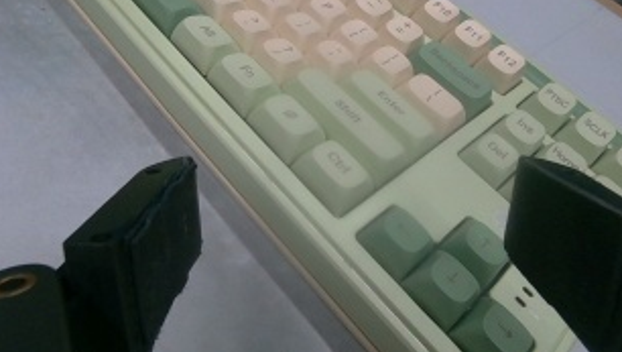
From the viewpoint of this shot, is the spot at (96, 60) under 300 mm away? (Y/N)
Y
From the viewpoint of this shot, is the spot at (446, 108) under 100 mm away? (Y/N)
N
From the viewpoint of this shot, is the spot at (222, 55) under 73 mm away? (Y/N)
N
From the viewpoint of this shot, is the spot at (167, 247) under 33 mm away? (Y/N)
N
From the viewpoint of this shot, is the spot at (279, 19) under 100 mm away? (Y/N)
N
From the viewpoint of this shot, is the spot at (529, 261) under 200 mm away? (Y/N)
Y
